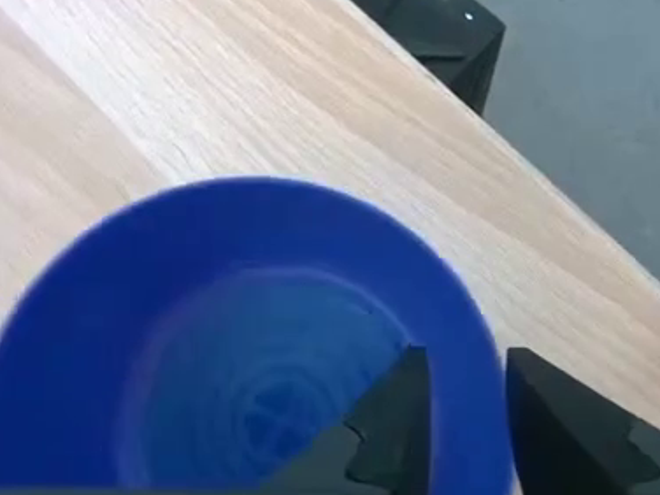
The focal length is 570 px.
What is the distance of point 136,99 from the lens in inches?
8.15

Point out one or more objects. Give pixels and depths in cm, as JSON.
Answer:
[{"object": "solid blue mini bowl", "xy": [200, 371], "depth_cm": 15.1}]

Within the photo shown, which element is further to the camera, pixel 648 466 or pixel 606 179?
pixel 606 179

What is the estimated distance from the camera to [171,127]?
7.98 inches

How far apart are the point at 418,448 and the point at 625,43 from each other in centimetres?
120.4

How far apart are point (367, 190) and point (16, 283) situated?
11.5cm

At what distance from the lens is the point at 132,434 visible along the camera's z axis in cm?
15.0

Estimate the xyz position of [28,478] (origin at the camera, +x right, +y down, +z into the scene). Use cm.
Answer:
(-6.8, 5.3, 13.8)

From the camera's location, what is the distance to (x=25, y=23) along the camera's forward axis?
0.720ft

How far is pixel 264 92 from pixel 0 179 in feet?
0.299

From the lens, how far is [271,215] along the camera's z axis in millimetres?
145

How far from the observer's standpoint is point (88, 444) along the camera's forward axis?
0.480 feet

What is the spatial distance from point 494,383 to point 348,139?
0.101 metres

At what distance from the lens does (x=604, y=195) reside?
0.986 m

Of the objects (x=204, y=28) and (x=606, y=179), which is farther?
(x=606, y=179)

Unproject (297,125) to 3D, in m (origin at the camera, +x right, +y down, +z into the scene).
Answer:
(-0.010, -0.041, 0.197)

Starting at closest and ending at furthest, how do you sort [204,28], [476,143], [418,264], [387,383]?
[387,383] → [418,264] → [476,143] → [204,28]

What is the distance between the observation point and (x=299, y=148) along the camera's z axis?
0.195 metres
